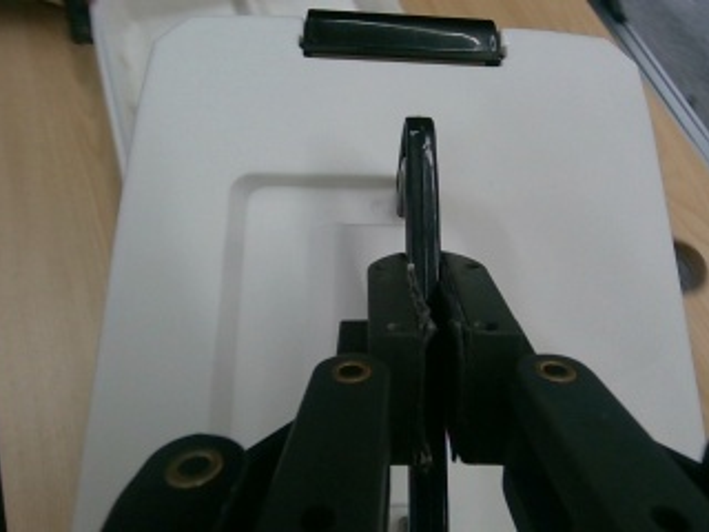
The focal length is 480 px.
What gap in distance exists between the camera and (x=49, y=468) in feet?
1.034

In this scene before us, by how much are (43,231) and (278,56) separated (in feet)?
0.970

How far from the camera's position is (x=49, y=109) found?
16.31 inches

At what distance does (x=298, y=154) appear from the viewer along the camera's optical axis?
0.158 m

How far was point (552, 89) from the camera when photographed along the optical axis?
0.167 m

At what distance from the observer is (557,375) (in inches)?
2.75

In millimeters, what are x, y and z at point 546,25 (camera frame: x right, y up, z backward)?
(195, 245, -478)

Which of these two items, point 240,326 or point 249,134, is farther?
point 249,134

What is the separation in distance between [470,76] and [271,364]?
119 millimetres

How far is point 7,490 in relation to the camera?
0.310 metres

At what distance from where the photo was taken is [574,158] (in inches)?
6.30

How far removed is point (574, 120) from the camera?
164mm

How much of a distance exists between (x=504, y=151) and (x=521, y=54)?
0.134 ft

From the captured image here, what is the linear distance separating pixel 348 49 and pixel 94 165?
12.26 inches

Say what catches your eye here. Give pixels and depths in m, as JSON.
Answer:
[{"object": "black latch", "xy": [402, 34], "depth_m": 0.164}]

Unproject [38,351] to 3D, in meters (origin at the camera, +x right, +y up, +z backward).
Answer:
(-0.217, -0.059, -0.342)

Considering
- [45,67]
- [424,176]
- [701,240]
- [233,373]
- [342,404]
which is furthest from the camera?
[45,67]

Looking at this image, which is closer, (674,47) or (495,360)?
(495,360)
